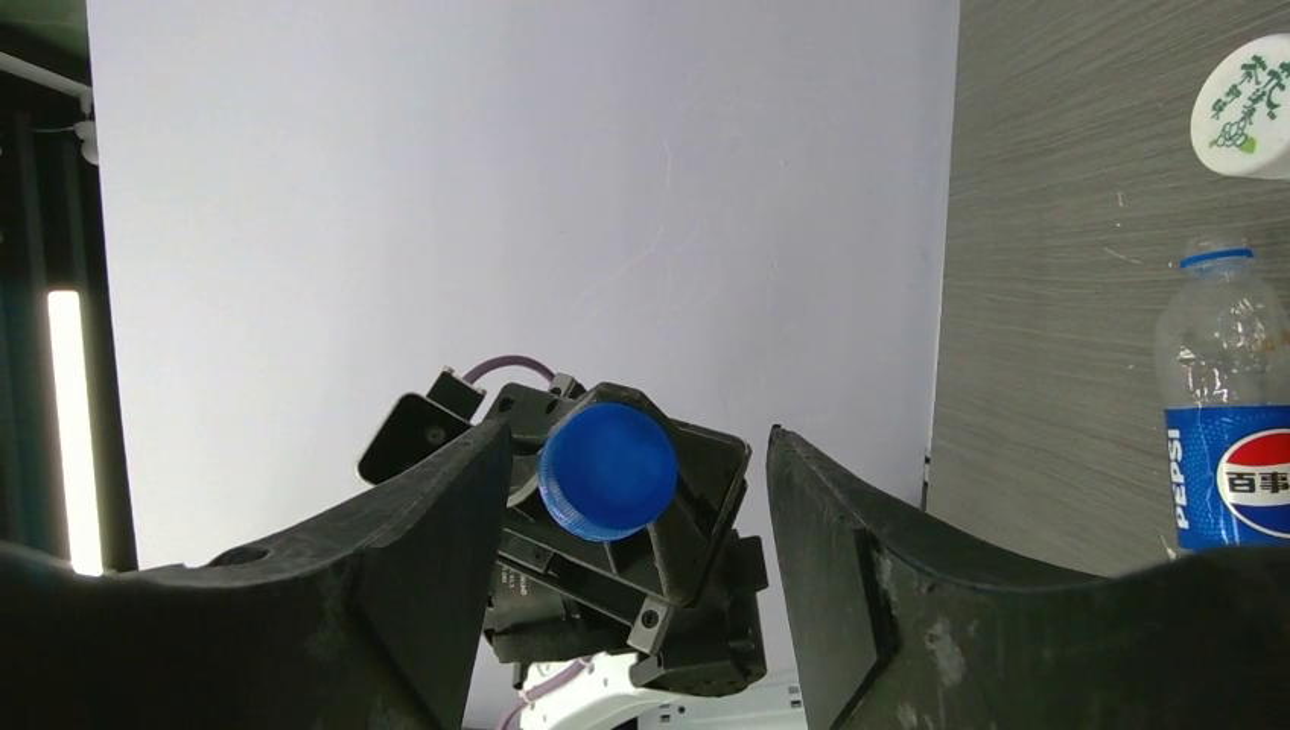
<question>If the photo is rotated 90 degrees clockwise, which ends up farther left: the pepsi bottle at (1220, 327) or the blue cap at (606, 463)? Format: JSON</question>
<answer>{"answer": "the blue cap"}</answer>
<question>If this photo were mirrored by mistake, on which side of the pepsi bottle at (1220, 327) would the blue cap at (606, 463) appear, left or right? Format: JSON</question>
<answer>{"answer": "right"}</answer>
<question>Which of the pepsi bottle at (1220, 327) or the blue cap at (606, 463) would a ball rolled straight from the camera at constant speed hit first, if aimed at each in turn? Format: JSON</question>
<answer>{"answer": "the blue cap"}</answer>
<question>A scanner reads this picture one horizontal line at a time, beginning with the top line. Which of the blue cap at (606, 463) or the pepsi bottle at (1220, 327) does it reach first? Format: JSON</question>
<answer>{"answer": "the pepsi bottle"}</answer>
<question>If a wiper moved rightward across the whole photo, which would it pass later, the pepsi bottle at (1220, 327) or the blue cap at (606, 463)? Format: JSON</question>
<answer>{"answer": "the pepsi bottle"}</answer>
